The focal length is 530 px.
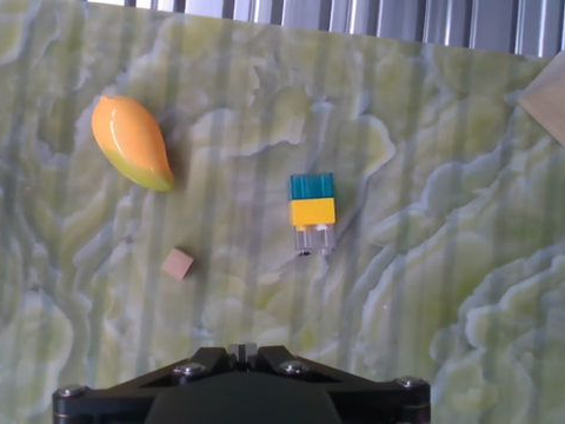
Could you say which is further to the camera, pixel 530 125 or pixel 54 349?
pixel 530 125

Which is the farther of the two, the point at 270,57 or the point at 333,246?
the point at 270,57

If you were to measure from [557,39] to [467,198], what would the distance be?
153 millimetres

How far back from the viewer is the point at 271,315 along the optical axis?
430mm

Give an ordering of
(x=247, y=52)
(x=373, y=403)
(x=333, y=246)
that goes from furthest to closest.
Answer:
(x=247, y=52) → (x=333, y=246) → (x=373, y=403)

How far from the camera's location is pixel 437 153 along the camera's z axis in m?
0.443

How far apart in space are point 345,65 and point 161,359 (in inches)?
11.06

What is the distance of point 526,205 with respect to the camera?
448 mm

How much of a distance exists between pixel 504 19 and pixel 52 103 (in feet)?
1.235

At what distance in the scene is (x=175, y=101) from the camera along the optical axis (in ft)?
1.401

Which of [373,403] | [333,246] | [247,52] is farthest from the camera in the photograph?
[247,52]

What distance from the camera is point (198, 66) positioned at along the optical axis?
429 mm

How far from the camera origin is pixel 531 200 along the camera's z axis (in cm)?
44.8

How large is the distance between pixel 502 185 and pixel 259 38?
0.760ft

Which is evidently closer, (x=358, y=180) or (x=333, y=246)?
(x=333, y=246)

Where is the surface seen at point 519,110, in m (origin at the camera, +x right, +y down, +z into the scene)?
(0.194, -0.084, 0.450)

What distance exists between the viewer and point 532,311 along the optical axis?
1.465 ft

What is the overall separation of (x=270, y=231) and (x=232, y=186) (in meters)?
0.048

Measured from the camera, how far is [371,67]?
0.440 m

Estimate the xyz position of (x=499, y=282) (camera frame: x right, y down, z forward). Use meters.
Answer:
(0.176, 0.057, 0.445)

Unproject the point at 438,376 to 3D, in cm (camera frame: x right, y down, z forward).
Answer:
(12.5, 13.2, 43.9)

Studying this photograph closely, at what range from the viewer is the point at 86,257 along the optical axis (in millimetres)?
419

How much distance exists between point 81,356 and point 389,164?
0.954 feet
